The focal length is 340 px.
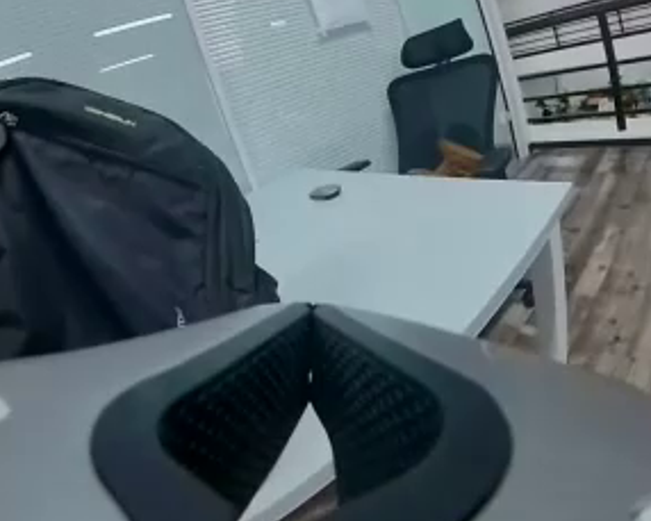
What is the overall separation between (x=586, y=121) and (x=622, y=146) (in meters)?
0.496

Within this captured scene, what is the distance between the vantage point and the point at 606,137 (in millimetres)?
2005

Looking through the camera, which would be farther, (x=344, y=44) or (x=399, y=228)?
(x=344, y=44)

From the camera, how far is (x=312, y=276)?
2.010ft

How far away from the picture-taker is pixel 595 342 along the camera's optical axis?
3.500 feet

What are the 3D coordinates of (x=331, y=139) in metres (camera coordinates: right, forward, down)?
(0.027, 1.418, -0.513)

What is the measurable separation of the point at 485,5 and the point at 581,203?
1.518m

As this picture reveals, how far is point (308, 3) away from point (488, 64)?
0.812 metres

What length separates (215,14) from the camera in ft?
3.263

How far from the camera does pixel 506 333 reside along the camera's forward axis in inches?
50.47

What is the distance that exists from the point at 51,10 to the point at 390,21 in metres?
1.517

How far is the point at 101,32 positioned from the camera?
820 millimetres

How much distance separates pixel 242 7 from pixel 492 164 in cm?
107.1

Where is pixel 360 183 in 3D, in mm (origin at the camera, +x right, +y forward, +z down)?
(100, 947, -212)

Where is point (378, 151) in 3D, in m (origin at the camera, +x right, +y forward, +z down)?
(0.262, 1.582, -0.511)

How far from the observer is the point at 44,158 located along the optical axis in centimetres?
22.1

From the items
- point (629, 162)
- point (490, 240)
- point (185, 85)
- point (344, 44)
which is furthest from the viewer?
point (629, 162)

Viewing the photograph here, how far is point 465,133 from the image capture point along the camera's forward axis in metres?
1.264

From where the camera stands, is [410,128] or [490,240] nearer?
[490,240]

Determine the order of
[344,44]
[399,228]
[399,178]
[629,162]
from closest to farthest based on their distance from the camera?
[399,228]
[399,178]
[344,44]
[629,162]

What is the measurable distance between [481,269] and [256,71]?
110.5 cm

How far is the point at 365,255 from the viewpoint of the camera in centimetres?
61.4
